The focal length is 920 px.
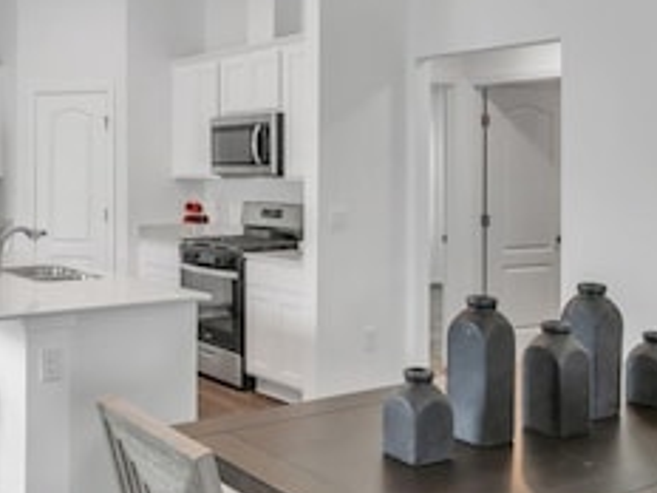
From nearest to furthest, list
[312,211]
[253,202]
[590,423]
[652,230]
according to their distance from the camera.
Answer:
[590,423] → [652,230] → [312,211] → [253,202]

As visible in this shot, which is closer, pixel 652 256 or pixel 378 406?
pixel 378 406

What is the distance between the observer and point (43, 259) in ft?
21.9

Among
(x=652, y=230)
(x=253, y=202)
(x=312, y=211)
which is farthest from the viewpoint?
(x=253, y=202)

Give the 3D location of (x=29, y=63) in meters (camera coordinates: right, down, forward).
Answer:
(-2.22, -1.36, 6.61)

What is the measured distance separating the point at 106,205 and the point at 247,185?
1.06 metres

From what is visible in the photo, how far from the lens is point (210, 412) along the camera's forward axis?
5301 millimetres

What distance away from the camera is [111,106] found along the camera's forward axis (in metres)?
6.58

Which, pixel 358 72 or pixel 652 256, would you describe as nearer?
pixel 652 256

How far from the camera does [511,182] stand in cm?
737

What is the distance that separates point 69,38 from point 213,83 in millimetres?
1250

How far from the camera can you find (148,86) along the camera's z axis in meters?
6.64

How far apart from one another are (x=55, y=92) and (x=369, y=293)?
10.00 ft

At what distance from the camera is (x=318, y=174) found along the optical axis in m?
4.84

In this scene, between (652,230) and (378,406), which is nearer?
(378,406)

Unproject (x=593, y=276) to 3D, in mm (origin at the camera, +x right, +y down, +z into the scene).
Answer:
(1175, 130, 4359)

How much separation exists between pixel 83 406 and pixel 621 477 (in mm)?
2180

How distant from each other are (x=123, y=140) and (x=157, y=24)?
893mm

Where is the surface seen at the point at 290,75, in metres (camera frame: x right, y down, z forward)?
(-0.25, -1.04, 5.59)

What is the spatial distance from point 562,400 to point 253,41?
4.25m

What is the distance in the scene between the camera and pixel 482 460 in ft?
6.95

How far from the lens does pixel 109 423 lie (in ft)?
5.86

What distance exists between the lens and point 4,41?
690 centimetres
